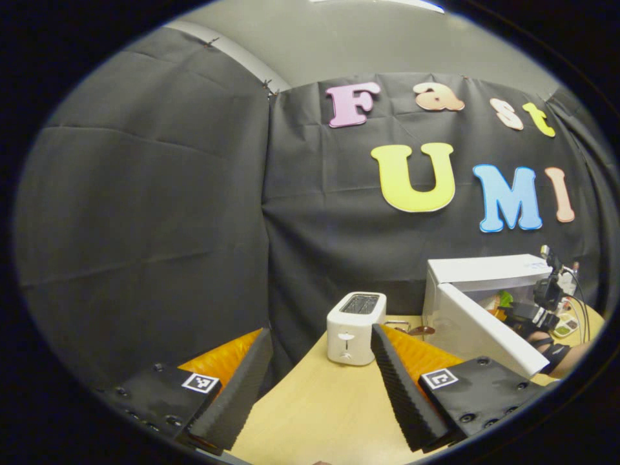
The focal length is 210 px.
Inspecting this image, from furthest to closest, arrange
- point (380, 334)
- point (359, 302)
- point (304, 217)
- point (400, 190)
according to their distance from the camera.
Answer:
point (304, 217), point (400, 190), point (359, 302), point (380, 334)

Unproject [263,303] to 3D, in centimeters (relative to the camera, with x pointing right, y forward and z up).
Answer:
(-19.8, 79.8, -33.6)

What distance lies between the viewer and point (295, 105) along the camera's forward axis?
0.96 meters

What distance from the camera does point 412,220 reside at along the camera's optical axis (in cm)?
71.8

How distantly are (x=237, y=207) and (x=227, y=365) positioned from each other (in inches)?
28.64

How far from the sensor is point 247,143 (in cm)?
80.7

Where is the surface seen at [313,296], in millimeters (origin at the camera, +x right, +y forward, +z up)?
(14, 870, -322)

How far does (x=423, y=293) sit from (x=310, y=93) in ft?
4.17

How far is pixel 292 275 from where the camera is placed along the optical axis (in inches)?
34.92

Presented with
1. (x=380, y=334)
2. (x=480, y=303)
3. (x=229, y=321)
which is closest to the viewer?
(x=380, y=334)

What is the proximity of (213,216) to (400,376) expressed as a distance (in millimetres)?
703

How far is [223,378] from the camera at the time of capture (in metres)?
0.07

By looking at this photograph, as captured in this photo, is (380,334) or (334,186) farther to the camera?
(334,186)

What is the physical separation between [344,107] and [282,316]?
122.2 centimetres

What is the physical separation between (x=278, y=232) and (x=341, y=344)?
59.7 centimetres

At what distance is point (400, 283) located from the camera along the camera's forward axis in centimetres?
71.6

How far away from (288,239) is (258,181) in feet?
1.03

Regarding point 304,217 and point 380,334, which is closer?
point 380,334

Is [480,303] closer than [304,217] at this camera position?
Yes

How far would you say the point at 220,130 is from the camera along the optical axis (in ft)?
2.21

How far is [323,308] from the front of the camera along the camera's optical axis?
0.86 m

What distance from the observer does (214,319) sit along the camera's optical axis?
1.922ft

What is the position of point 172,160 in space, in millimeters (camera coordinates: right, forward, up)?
(-436, 507, 258)
